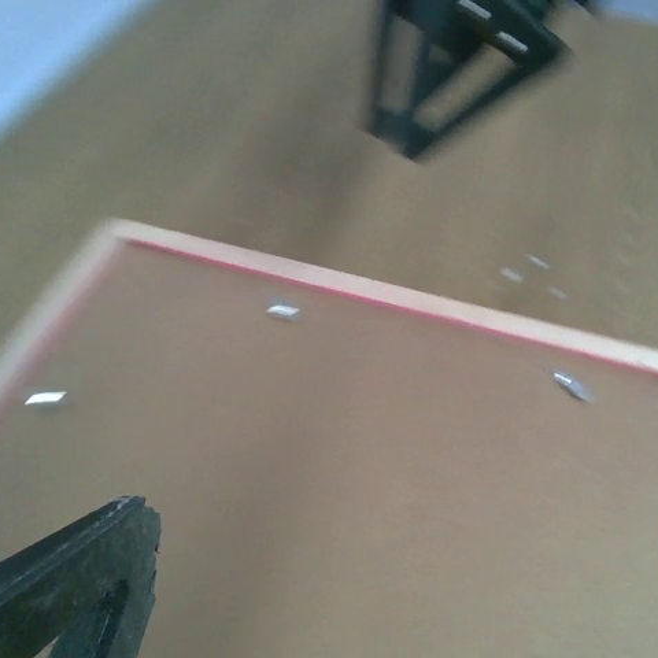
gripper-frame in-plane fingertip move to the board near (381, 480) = 1.3 centimetres left / 12.0 centimetres down.
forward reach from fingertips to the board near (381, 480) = 15.2 centimetres.
